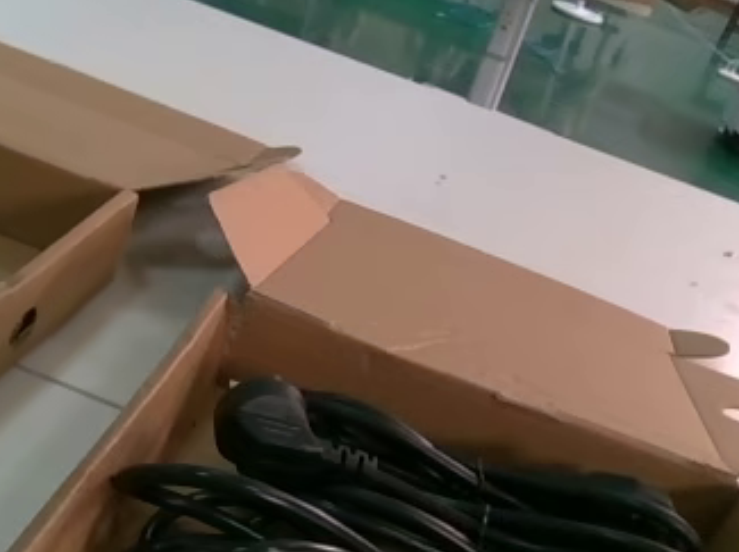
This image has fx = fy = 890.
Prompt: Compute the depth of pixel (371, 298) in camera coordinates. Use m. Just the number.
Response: 0.436

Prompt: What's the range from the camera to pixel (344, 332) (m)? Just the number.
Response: 0.391

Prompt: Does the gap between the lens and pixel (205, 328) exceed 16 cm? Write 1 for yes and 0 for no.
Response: 1

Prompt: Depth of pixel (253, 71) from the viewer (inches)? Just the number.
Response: 29.8

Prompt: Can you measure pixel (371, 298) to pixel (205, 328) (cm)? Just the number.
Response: 9.8

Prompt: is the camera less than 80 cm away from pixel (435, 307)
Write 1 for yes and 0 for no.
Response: 1

